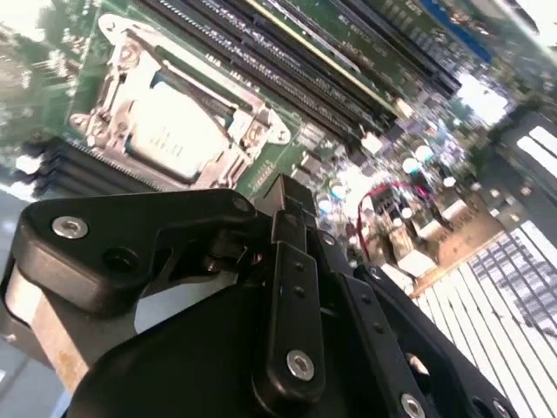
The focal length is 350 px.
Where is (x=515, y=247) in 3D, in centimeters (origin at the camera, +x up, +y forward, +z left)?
(-1.9, 16.7, -11.6)

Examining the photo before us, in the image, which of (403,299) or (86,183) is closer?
(403,299)

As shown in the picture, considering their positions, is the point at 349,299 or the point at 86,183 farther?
the point at 86,183

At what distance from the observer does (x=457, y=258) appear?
7.52 inches

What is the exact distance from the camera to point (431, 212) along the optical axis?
0.20m

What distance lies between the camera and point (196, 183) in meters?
0.20

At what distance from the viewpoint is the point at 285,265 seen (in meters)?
0.09

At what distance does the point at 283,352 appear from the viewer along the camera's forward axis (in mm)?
63

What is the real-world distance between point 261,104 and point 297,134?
2.5 centimetres

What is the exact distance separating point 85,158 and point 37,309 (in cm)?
15.2

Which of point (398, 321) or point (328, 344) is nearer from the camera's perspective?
point (328, 344)

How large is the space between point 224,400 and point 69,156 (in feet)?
0.61

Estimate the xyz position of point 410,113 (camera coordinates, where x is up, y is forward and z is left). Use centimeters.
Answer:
(4.2, 15.1, -5.8)

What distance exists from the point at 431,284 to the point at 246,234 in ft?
0.45

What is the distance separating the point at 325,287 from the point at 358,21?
0.11m

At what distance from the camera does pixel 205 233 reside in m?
0.10

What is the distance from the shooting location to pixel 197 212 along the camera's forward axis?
0.10 meters

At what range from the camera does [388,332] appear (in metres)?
0.08

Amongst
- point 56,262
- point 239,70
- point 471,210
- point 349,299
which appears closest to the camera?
point 56,262

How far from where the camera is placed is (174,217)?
0.290 ft

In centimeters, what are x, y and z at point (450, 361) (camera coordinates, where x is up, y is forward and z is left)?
(-3.8, 8.5, -4.3)

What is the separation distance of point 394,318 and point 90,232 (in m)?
0.08

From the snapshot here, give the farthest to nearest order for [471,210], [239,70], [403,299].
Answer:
1. [471,210]
2. [239,70]
3. [403,299]
